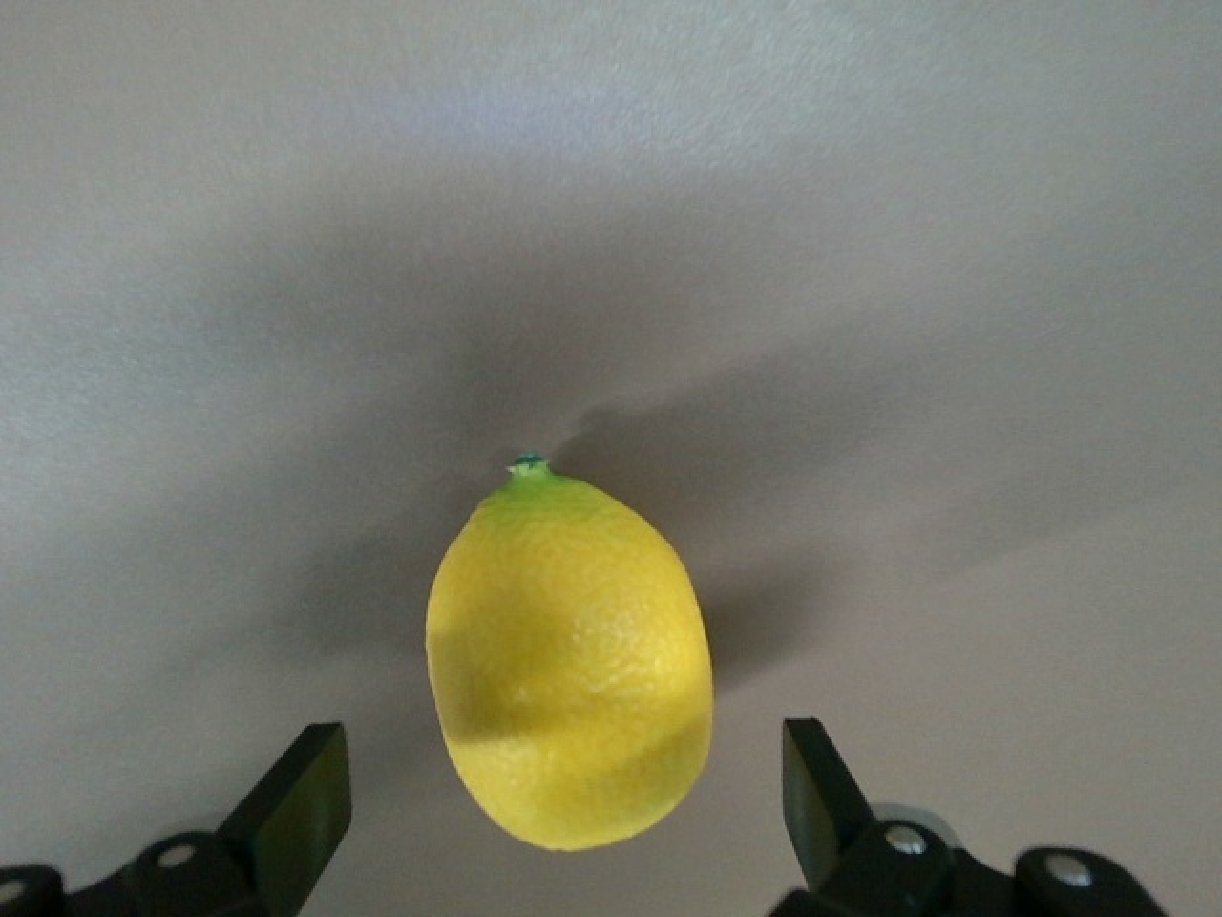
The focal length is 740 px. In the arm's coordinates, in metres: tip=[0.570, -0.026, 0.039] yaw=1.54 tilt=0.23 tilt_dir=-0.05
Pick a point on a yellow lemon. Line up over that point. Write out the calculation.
Yellow lemon: at (569, 660)
Where the gripper would land: (566, 730)
Error right in the image ≈ 0.002 m
Error up in the image ≈ 0.023 m
Image right, in the arm's axes = (cos(yaw), sin(yaw)) = (cos(1.54), sin(1.54)) = (0.031, 1.000)
Image up, in the arm's axes = (-sin(yaw), cos(yaw)) = (-1.000, 0.031)
Move = error right × image right + error up × image up = 0.002 × (0.031, 1.000) + 0.023 × (-1.000, 0.031) = (-0.023, 0.003) m
Goal = tip + move = (0.570, -0.026) + (-0.023, 0.003) = (0.547, -0.023) m
Distance to move = √((-0.023)² + 0.003²) = 0.023 m
Lined up already (within 0.02 m)? 0.023 ≥ 0.02, so no
